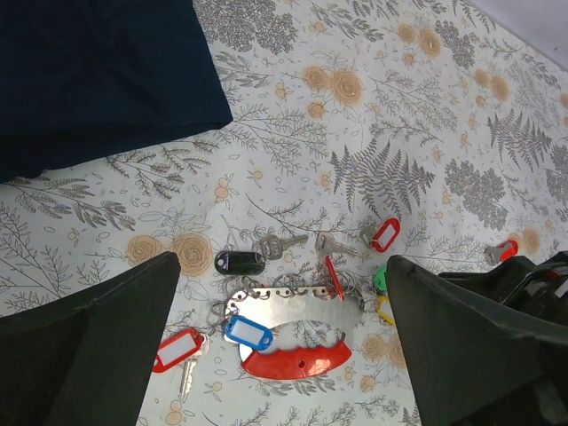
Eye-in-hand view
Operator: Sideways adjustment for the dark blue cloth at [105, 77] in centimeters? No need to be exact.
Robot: For the dark blue cloth: 14 centimetres to the left.
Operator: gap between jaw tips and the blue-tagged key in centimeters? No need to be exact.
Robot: 19 centimetres.
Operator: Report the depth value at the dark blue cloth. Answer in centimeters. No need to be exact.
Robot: The camera is 27 centimetres from the dark blue cloth.
